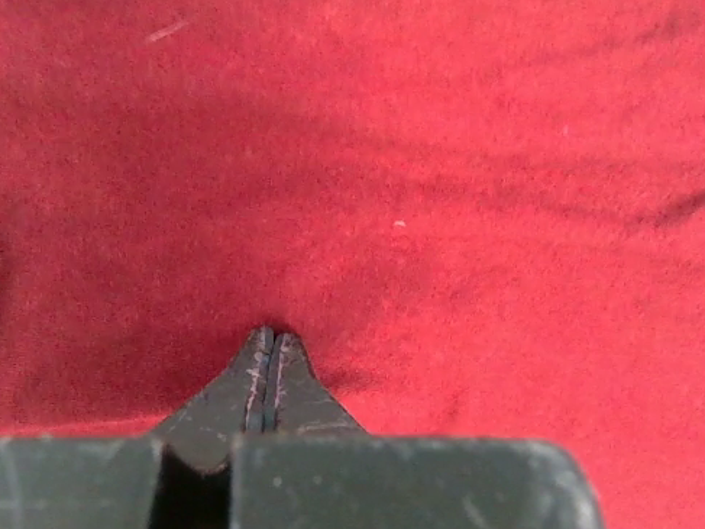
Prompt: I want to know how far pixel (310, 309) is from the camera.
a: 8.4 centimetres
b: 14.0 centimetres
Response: b

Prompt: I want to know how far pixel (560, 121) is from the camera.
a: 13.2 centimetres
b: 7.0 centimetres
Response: a

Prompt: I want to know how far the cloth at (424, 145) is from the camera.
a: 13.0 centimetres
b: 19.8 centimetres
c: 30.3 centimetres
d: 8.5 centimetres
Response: a

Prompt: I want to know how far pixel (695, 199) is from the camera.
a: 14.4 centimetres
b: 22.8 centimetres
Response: a

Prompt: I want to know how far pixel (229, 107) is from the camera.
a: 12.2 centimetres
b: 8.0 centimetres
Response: a

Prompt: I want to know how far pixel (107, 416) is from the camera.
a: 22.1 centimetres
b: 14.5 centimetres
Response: b

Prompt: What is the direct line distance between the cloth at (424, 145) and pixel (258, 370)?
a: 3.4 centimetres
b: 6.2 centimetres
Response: b

